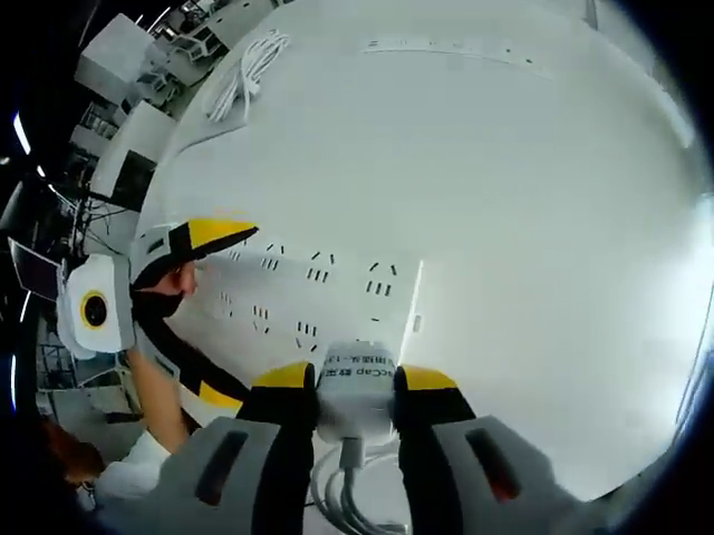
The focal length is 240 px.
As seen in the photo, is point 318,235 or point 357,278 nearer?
point 357,278

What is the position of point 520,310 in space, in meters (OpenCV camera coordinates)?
(0.123, 0.033, 0.143)

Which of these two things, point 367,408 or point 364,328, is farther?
point 364,328

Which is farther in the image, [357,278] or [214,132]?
[214,132]

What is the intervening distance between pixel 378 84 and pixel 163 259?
0.274 metres

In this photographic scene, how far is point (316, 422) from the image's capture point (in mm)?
84

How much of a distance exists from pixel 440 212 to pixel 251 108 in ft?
1.019

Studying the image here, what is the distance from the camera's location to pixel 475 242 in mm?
161

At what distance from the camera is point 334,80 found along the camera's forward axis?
229 millimetres

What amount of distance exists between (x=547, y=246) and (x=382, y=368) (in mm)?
158

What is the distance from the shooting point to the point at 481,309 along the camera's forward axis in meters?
0.153

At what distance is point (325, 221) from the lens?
0.201 m

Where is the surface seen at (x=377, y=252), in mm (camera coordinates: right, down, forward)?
(17, -11, 183)

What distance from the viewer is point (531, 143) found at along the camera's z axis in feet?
0.499

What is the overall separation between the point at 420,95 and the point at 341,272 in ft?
0.659

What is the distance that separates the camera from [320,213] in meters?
0.203

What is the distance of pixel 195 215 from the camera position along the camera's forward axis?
26.5 cm
